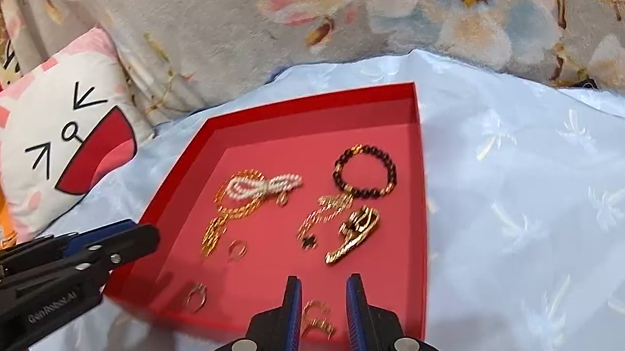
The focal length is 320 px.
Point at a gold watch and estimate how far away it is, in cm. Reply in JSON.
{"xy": [355, 233], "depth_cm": 23.5}
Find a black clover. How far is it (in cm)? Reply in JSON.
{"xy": [319, 220], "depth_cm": 26.4}
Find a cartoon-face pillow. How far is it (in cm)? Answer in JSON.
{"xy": [64, 141], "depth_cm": 42.1}
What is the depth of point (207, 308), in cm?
23.4
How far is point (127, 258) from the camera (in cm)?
15.5
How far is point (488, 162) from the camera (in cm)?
24.5
